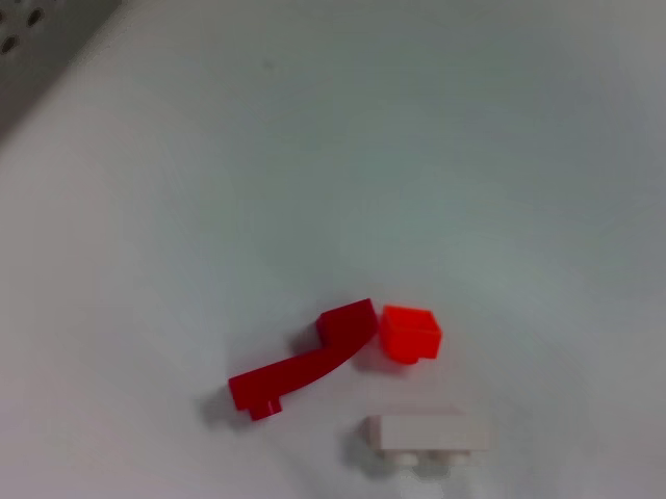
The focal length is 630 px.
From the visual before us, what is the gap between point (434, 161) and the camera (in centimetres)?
21.8

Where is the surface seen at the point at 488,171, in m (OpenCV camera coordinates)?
(0.056, -0.029, 0.220)

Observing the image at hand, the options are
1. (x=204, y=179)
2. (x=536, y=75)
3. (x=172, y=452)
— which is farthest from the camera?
(x=536, y=75)

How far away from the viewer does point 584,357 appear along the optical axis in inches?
8.17

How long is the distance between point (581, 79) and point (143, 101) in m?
0.156

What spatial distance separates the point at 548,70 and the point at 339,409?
0.473 ft

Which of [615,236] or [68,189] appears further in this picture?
[615,236]

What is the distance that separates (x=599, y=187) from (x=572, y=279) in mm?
36

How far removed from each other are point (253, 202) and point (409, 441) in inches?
3.45

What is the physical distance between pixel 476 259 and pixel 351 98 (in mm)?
70

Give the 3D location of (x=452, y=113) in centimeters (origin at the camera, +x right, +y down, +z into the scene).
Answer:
(4.4, -4.9, 22.3)

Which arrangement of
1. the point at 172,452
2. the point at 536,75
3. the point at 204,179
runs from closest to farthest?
the point at 172,452 < the point at 204,179 < the point at 536,75

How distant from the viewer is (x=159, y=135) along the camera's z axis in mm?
205

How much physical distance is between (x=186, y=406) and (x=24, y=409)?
0.044 metres

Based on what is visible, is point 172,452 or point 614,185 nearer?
point 172,452

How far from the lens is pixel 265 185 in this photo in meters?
0.206

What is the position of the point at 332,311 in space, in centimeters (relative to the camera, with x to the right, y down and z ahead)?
(0.2, 1.7, 18.6)

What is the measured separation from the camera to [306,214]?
0.206 metres

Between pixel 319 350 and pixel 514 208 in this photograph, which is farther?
pixel 514 208

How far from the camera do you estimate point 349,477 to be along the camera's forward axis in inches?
7.38

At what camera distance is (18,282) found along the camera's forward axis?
0.188 metres

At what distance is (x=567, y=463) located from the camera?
198mm

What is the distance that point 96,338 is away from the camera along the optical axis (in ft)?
0.613
